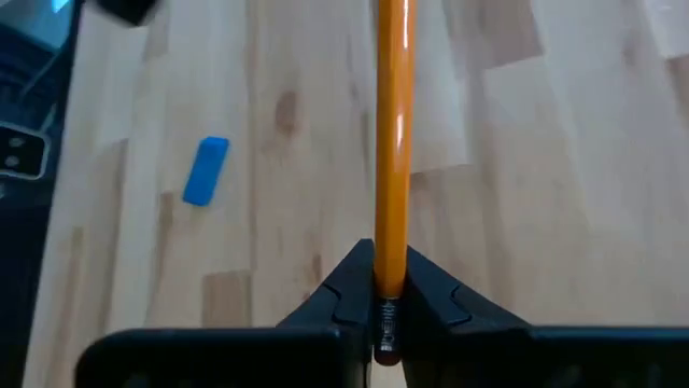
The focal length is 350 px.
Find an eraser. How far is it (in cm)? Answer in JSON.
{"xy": [205, 170], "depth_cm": 23.9}
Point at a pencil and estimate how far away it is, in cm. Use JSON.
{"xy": [391, 129], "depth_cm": 7.2}
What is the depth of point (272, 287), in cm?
20.3
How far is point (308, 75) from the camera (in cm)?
22.8
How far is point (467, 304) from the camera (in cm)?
6.6
